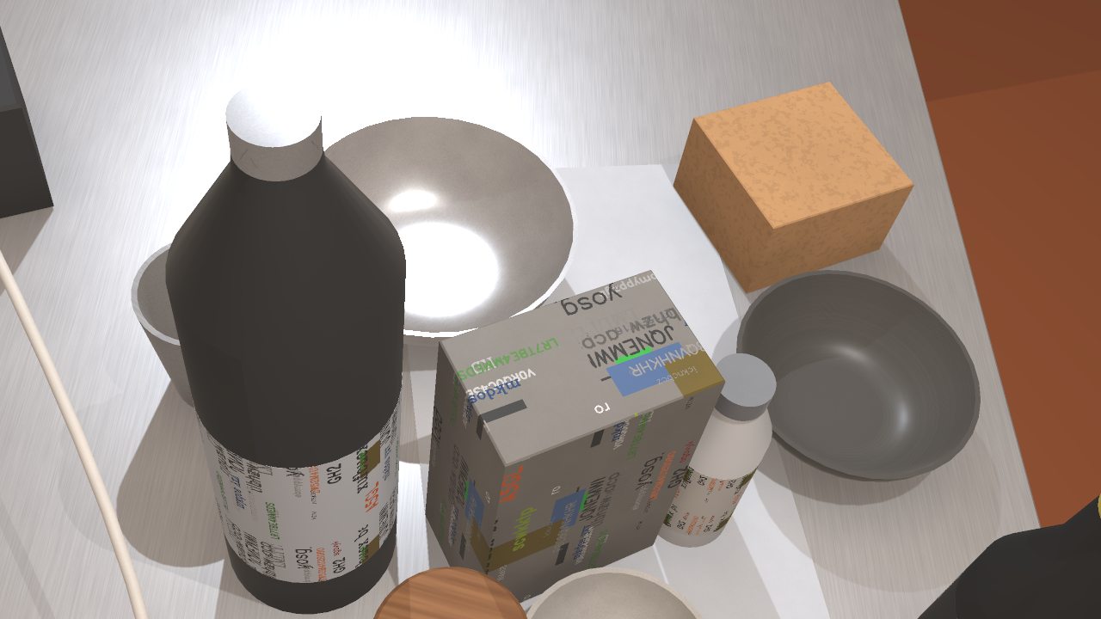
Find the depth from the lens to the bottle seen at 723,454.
22.5 in

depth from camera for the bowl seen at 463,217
30.0 in

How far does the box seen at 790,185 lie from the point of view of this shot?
28.7 in

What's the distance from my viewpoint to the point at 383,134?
29.2 in

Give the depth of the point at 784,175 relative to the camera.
28.9 in

